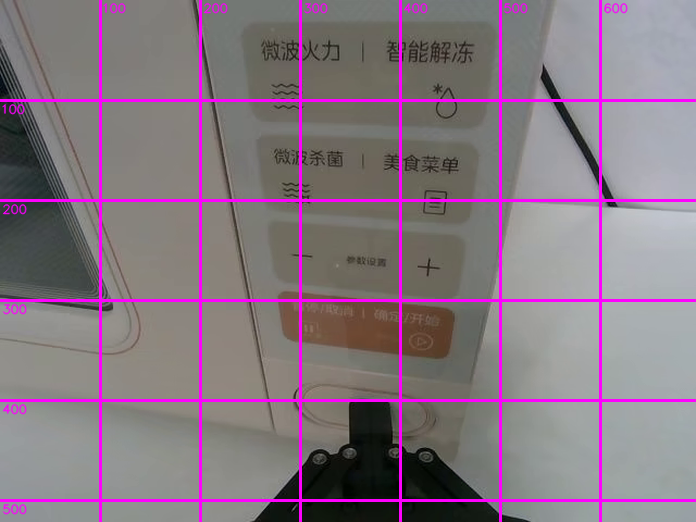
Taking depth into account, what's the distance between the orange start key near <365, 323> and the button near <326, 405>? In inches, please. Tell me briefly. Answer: Roughly 1.9in in a straight line.
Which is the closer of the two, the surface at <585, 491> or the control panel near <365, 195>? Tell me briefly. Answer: Pretty sure it's the control panel near <365, 195>.
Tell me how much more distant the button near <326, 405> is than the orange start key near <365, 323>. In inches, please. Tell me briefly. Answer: 1.1in farther.
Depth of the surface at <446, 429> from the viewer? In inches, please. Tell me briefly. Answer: Depth: 6.6in.
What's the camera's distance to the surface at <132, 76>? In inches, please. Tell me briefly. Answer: Roughly 4.4in.
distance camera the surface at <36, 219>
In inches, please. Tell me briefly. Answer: 6.1in.
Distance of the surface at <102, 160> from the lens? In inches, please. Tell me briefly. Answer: That's 5.1in.
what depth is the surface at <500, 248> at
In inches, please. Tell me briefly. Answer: I'd estimate 4.7in.
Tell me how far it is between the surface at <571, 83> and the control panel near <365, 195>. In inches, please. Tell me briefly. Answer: 12.8in
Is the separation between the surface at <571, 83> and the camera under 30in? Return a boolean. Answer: true
